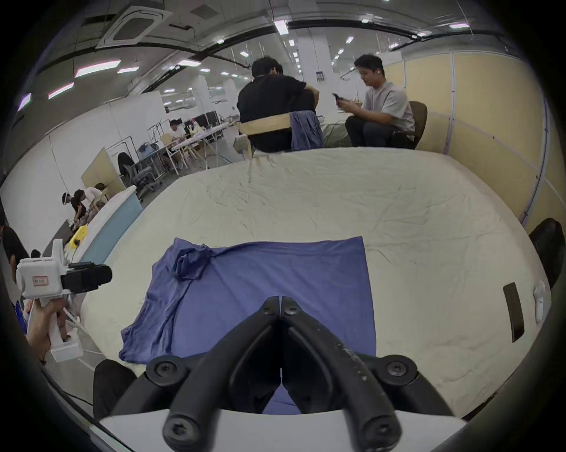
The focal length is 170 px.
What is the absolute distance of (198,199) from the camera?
2.331 ft

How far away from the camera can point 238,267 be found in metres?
0.38

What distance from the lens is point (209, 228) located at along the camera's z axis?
51.9cm

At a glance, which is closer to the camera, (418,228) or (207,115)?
(418,228)

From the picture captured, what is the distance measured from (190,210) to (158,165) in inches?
178.67

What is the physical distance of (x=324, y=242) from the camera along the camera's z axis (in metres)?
0.39

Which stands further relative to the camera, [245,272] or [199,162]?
[199,162]

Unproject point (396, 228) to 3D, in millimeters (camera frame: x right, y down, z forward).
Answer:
(291, 6, 367)

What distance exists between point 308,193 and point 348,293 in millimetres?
366

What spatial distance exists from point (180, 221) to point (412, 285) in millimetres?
773

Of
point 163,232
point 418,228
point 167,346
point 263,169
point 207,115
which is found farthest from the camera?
point 207,115

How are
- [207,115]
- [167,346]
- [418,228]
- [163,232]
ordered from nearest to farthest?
[167,346], [418,228], [163,232], [207,115]

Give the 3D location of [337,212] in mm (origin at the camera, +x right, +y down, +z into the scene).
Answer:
(155, -41, 460)

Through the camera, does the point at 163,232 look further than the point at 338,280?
Yes

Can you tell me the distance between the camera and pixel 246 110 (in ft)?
3.08

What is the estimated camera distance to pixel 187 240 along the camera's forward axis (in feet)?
1.62

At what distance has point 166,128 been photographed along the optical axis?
3.58 m

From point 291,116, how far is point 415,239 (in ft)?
3.05

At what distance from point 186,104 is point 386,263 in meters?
8.60

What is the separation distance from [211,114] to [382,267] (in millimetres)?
7384

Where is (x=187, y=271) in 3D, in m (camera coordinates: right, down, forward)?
(-0.247, 0.116, 0.378)

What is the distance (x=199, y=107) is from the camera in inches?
223.73

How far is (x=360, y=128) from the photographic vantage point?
43.38 inches
